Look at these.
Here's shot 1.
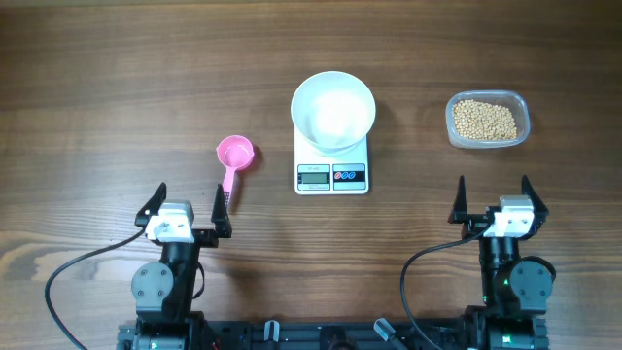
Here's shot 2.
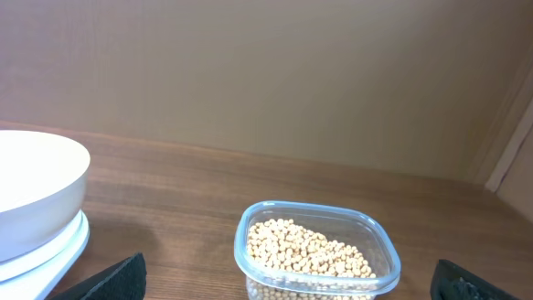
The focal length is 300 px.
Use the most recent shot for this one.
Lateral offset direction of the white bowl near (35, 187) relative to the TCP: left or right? Left.
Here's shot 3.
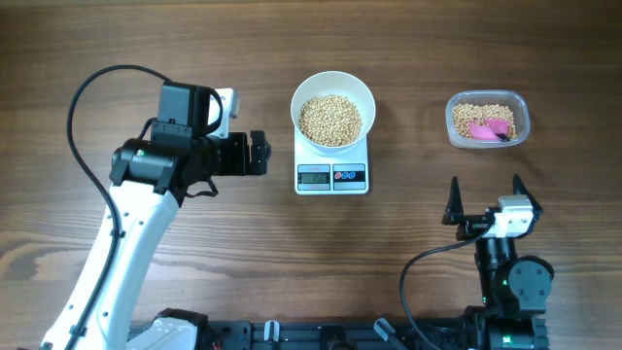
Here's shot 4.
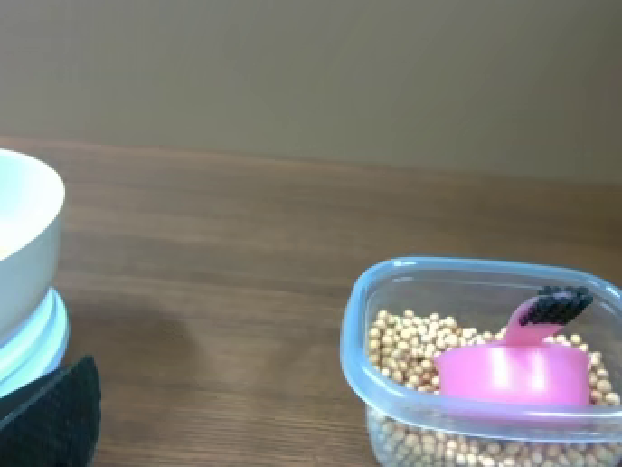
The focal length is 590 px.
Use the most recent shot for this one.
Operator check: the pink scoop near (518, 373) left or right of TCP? Right.
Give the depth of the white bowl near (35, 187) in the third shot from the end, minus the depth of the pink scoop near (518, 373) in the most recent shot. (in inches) 2.5 inches.
